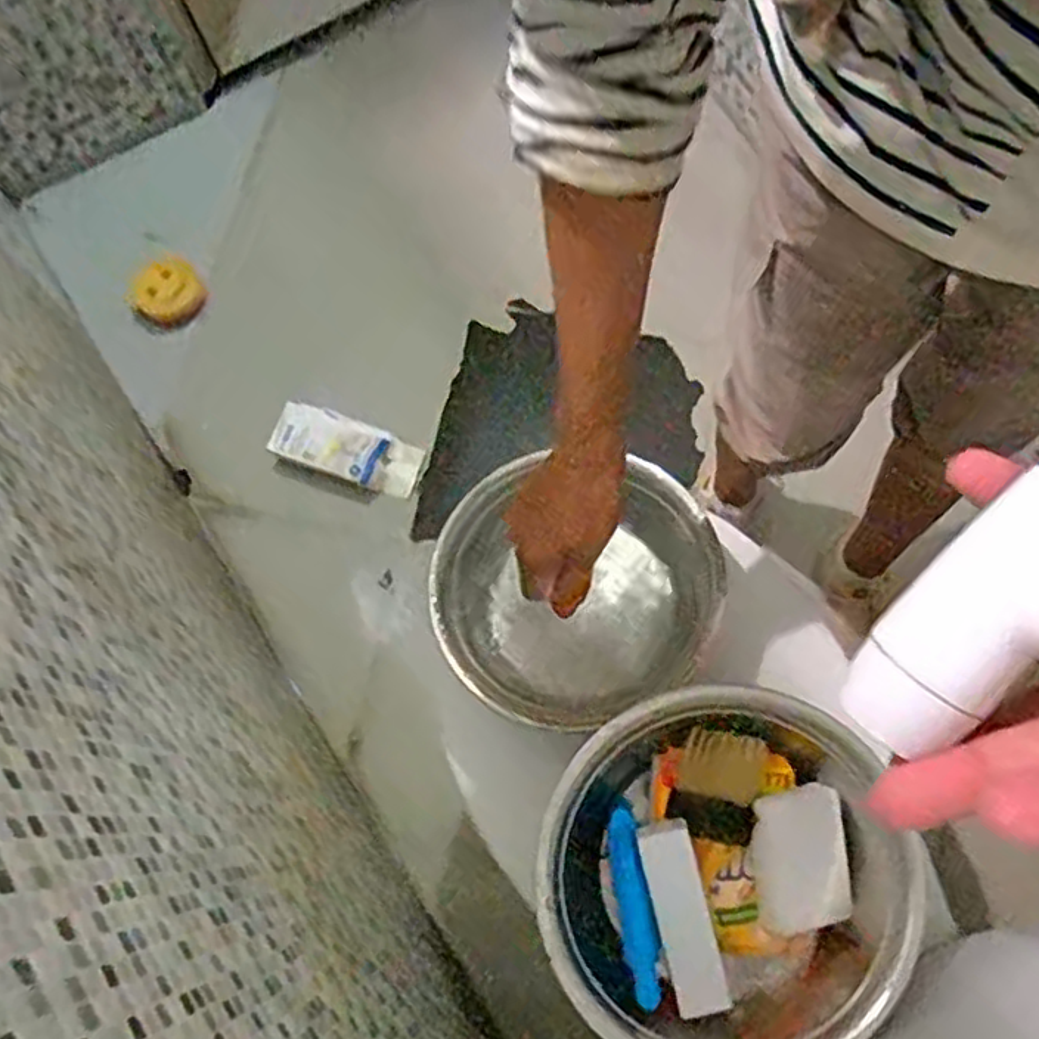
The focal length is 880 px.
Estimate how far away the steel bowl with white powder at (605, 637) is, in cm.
72.9
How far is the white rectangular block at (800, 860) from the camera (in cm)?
66.9
